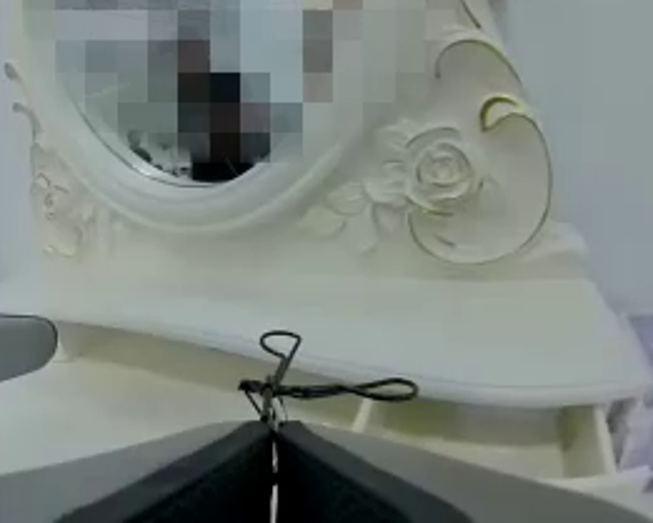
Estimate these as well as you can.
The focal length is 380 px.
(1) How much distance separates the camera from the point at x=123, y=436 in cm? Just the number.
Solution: 30.2
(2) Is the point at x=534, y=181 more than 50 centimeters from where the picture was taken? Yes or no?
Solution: No
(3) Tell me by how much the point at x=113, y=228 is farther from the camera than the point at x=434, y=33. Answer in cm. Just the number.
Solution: 19.3
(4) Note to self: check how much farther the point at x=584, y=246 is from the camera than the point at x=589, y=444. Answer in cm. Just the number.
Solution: 9.4
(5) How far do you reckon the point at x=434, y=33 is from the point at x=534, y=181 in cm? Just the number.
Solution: 13.3
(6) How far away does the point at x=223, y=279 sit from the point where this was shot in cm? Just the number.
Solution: 40.4
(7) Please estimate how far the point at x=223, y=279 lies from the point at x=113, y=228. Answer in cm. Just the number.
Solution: 18.0
